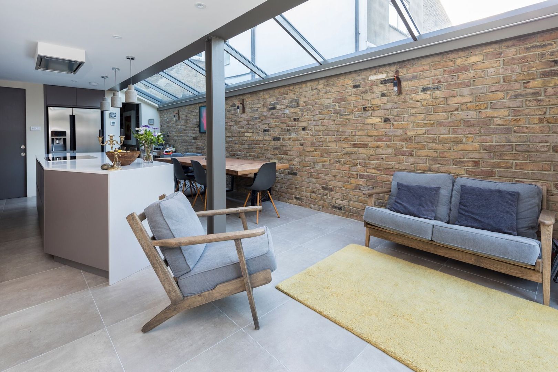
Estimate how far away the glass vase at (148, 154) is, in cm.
313.9
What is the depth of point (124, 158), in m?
2.87
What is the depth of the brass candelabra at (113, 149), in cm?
258.6
